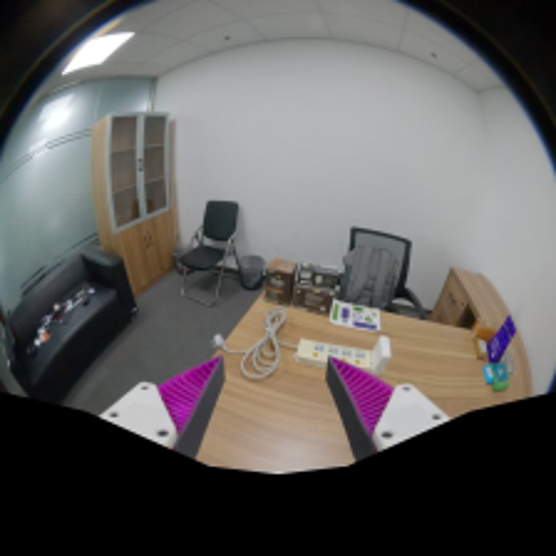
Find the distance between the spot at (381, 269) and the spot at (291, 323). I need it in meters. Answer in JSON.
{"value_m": 0.69}

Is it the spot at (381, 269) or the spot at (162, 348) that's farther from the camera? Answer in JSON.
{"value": "spot at (162, 348)"}

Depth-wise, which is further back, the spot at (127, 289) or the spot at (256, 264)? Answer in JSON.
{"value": "spot at (256, 264)"}

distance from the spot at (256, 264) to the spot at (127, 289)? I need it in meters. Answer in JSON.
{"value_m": 1.24}

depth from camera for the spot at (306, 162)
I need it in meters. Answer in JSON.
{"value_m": 1.57}

